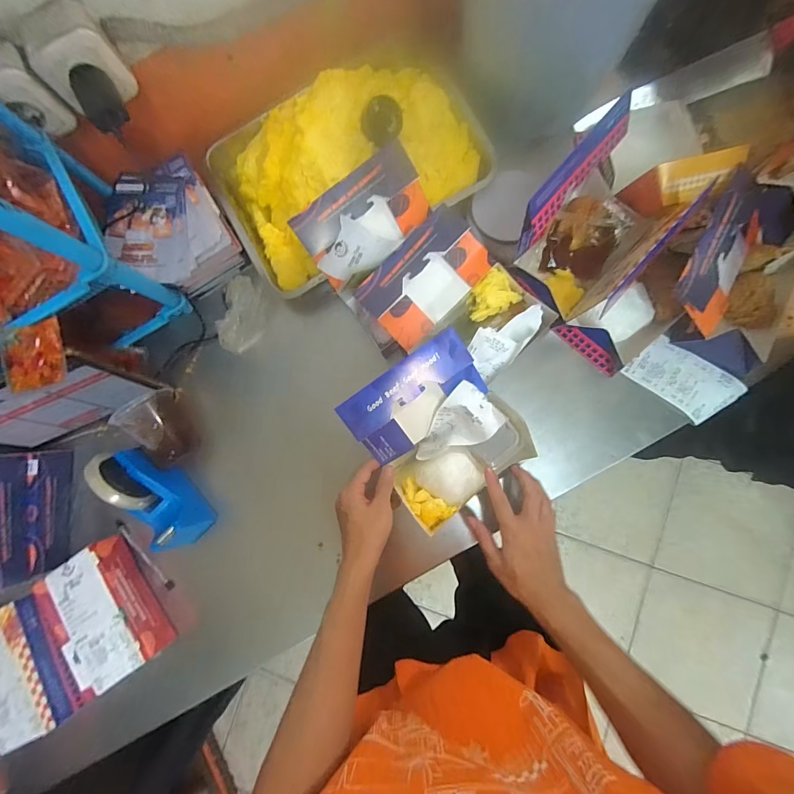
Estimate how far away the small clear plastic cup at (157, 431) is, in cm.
56.1
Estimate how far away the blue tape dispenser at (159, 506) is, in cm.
53.5
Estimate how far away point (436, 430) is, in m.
0.45
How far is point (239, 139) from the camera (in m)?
0.53
